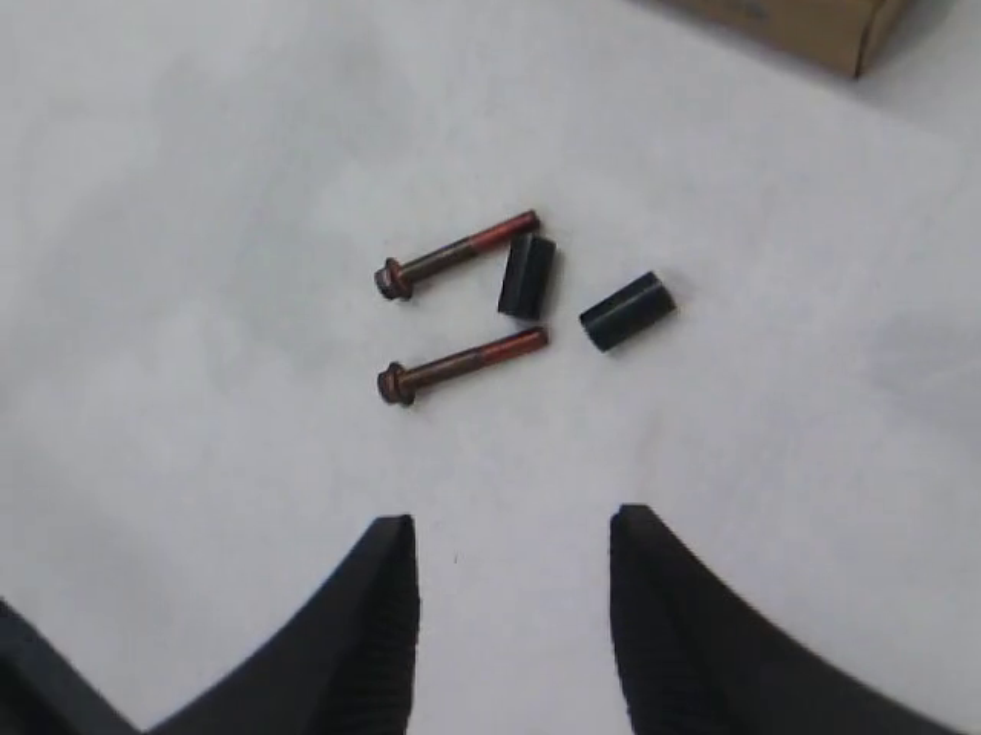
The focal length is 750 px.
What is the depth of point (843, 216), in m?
0.28
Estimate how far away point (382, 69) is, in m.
0.35
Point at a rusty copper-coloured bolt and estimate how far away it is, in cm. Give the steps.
Pixel: (396, 279)
Edges: (378, 288), (532, 211)
Apparent span = sqrt((532 - 378)**2 + (288 - 211)**2) = 172 px
Real span ~ 7.2 cm
Depth = focal length * real span / apparent span = 750 * 7.2 / 172 = 31.4 cm
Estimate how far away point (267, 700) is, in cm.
7.3
